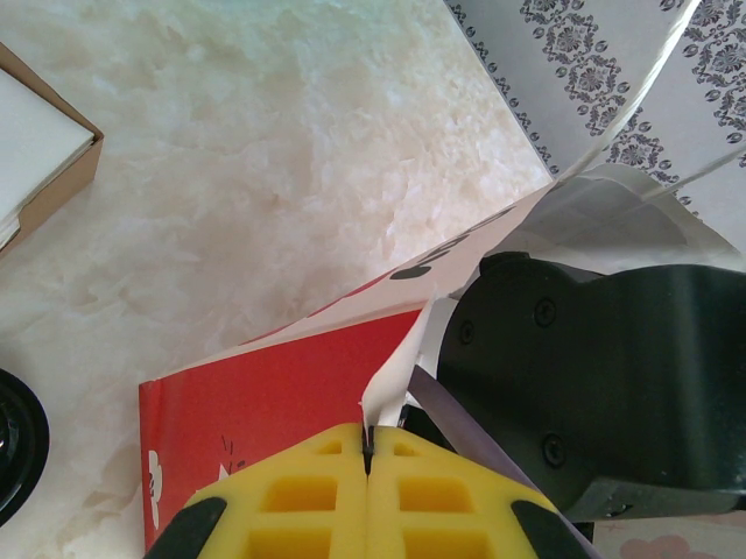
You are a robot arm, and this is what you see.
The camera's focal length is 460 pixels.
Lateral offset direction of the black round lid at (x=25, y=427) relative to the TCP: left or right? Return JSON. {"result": "left"}
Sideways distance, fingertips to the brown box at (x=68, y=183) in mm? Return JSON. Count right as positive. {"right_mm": -173}
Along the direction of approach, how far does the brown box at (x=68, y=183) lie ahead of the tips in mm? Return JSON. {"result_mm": 189}
